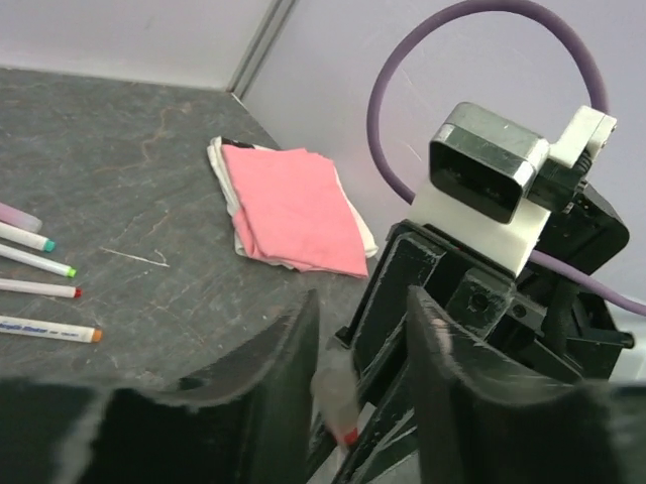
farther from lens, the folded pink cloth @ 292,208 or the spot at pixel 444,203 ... folded pink cloth @ 292,208
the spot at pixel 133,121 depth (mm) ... 640
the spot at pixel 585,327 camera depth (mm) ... 259
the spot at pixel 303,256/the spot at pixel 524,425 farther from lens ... spot at pixel 303,256
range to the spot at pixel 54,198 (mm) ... 484
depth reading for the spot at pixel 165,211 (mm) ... 555
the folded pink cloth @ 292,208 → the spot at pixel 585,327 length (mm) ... 453
